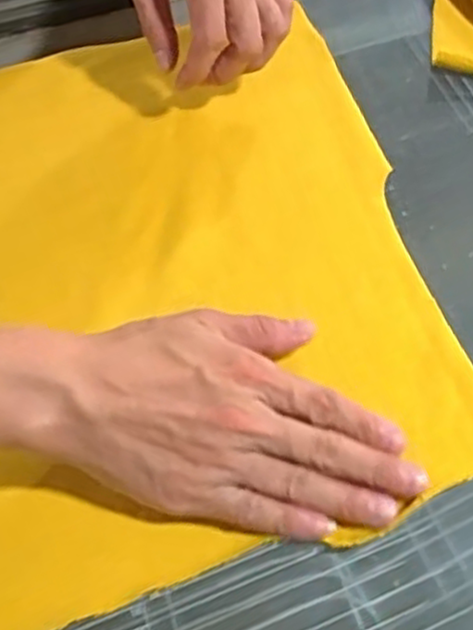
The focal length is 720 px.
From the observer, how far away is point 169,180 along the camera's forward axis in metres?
0.481

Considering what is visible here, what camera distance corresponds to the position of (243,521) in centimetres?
35.7

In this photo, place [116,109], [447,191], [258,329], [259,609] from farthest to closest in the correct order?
[116,109] → [447,191] → [258,329] → [259,609]

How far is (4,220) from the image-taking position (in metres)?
0.478

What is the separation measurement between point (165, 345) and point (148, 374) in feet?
0.060

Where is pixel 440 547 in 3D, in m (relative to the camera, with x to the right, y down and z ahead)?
(0.099, 0.111, 0.353)

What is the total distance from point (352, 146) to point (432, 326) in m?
0.144

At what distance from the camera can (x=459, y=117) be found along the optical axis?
19.16 inches

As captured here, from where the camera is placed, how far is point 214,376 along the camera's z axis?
0.358 metres

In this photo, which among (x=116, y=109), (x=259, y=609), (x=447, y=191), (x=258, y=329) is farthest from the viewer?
(x=116, y=109)

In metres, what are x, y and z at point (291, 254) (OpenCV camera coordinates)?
(0.034, -0.037, 0.436)

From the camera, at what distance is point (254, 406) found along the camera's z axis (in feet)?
1.185

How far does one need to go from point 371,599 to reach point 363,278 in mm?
171

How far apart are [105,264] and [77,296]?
2.6cm

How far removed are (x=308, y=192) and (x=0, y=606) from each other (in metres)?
0.275

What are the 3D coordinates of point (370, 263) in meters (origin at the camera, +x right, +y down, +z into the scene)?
(0.081, -0.032, 0.428)

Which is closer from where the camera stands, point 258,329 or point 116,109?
point 258,329

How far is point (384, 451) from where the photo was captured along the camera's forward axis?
361 mm

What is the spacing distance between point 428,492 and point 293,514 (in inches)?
2.61

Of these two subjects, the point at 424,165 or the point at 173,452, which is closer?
the point at 173,452

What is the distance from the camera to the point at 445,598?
1.122 feet

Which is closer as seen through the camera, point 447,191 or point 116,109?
point 447,191

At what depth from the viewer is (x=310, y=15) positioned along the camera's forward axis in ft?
1.794
